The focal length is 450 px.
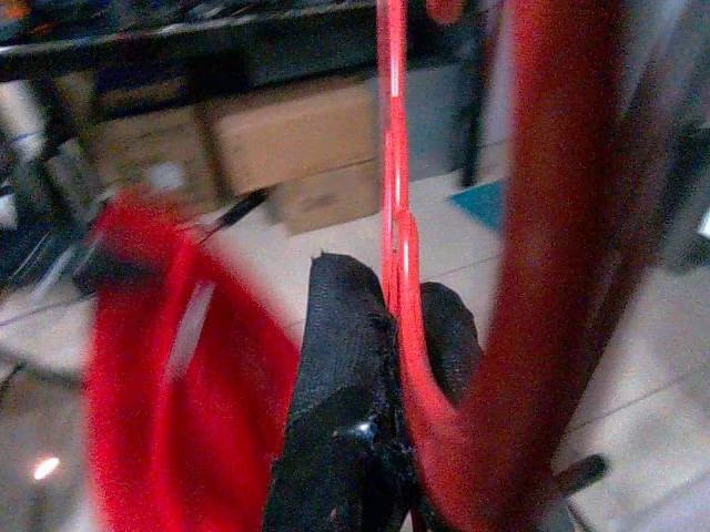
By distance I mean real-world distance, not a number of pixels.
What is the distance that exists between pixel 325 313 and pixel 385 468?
0.025 m

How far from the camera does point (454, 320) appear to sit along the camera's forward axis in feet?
0.246

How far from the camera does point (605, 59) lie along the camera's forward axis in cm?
4.6

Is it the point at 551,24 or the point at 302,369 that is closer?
the point at 551,24

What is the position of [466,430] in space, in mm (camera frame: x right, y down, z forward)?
(16, 25, 64)

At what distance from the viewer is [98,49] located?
965 millimetres

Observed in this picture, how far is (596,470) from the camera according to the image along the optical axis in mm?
812

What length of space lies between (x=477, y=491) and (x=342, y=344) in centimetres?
2.7

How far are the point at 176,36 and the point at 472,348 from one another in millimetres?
1148

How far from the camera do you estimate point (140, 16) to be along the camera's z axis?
1.019m

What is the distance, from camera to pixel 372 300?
0.076 m

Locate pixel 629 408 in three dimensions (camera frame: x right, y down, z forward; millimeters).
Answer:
(554, 300, 898)

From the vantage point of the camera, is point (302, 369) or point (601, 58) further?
point (302, 369)

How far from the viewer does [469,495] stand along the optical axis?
0.201 ft

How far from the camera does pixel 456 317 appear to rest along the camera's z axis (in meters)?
0.076

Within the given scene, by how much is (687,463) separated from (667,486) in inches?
2.55

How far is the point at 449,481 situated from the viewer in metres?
0.064

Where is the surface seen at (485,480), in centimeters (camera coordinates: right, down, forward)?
(1.8, 3.0, 6.1)

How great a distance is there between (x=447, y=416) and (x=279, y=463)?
2.6 cm
